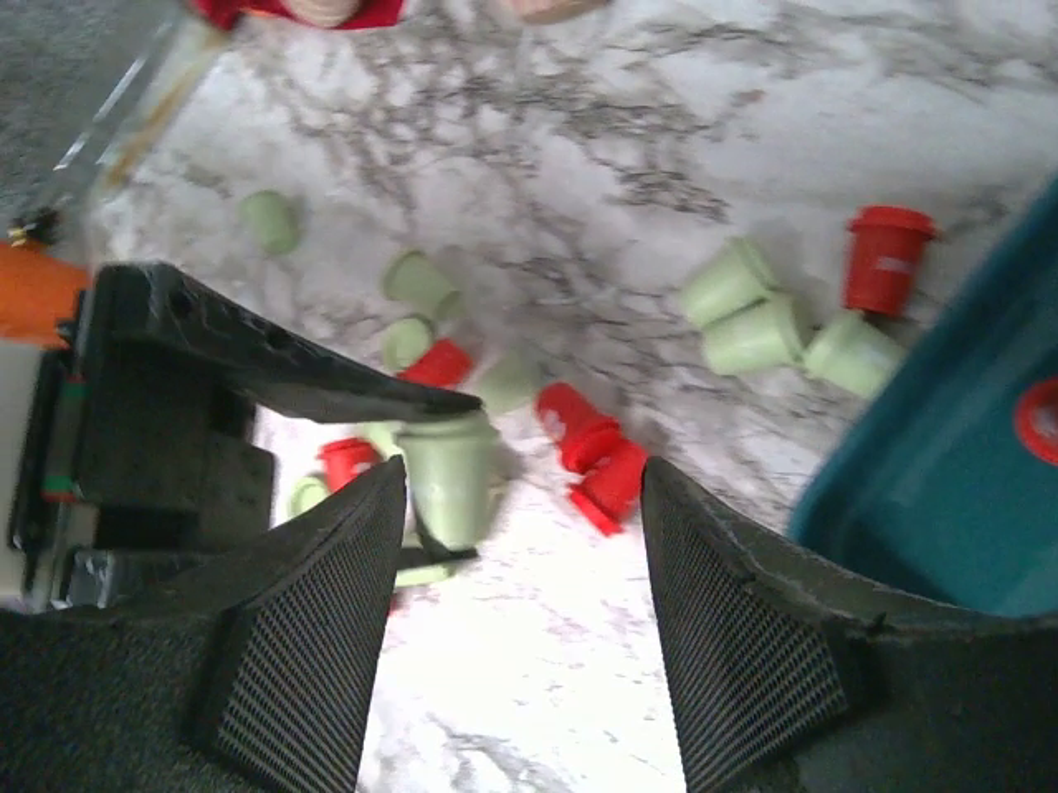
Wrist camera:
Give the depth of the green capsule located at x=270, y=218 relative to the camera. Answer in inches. I'd say 17.8 inches.
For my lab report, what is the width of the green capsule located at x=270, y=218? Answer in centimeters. About 3.2 centimeters.
